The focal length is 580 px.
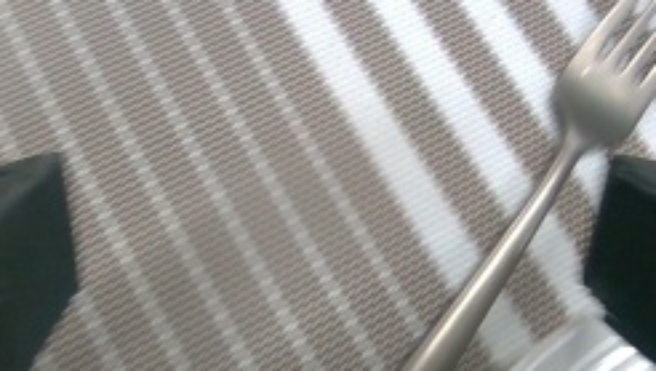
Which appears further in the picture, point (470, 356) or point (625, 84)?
point (625, 84)

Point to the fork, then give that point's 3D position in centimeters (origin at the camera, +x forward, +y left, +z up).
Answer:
(513, 228), at (14.1, -4.4, -1.0)

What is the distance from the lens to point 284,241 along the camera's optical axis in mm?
132

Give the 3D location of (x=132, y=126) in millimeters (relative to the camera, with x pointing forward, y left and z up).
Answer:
(135, 46, 14)

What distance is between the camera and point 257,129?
0.140 m

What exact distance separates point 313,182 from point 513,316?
0.056 meters

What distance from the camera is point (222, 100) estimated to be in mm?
141

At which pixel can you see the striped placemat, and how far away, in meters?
[196,140], 0.137 meters

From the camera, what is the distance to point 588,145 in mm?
151

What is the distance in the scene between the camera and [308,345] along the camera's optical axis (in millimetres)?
125

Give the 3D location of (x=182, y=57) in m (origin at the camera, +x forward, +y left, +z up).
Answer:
(0.143, 0.036, 0.031)

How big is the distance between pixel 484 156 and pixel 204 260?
7.3cm

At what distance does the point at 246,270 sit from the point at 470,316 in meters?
0.052

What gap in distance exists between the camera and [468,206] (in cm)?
14.2

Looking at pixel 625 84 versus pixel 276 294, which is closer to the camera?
pixel 276 294

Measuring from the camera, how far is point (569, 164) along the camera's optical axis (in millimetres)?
149

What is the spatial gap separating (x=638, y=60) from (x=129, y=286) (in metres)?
0.143

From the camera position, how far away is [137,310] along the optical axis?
12.2 centimetres
